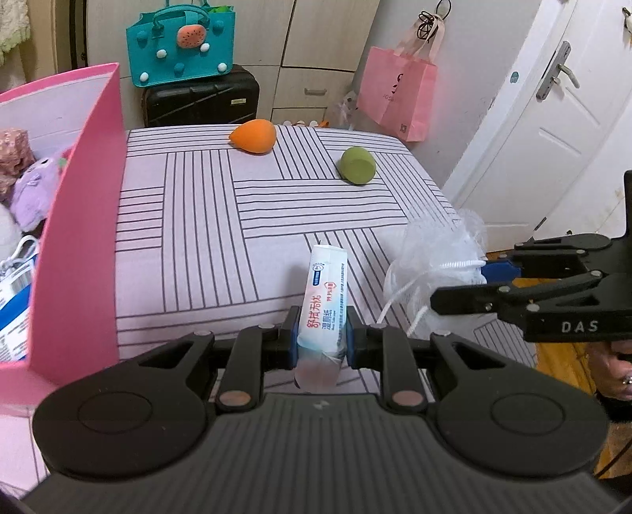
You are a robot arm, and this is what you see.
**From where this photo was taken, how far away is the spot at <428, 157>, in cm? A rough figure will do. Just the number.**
87

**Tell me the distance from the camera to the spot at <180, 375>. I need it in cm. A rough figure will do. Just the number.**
7

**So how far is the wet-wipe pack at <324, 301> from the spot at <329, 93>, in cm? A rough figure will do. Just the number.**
121

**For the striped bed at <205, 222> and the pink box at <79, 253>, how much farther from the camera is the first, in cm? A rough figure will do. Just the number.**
13

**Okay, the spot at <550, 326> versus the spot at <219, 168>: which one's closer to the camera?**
spot at <550, 326>

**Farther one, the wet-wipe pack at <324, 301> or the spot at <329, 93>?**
spot at <329, 93>

